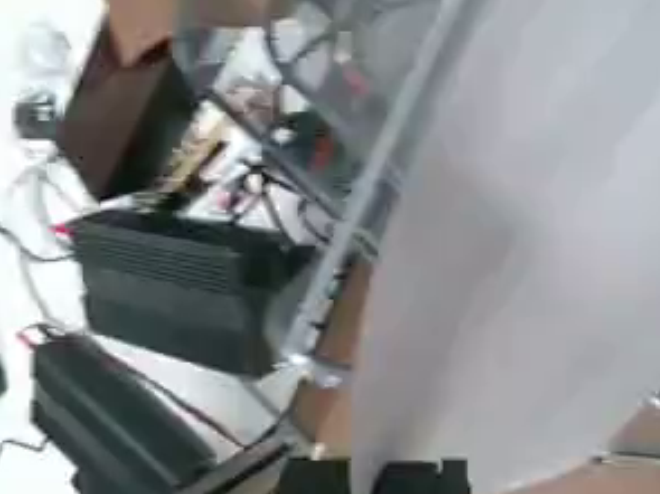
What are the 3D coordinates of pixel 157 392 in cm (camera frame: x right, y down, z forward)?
(-18.4, 15.8, 96.7)

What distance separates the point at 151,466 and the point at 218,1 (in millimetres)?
554

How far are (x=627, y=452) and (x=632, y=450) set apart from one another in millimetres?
11

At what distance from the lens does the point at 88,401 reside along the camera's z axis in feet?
3.122

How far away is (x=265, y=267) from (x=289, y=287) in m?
0.026

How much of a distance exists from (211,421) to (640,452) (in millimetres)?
625

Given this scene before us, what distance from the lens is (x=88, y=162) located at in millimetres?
794

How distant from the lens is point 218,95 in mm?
462

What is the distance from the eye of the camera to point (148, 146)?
0.771m

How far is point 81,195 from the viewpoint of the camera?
0.960 meters

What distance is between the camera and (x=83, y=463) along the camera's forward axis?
997 mm

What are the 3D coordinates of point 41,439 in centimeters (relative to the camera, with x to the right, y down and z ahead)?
(-38.5, 26.0, 121.9)

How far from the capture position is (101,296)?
865 mm

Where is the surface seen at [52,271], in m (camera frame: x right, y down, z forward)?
(-0.320, 0.029, 1.052)

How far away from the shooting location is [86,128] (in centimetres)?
78.4

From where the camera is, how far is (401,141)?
0.285 meters

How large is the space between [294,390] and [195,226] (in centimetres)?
17.4
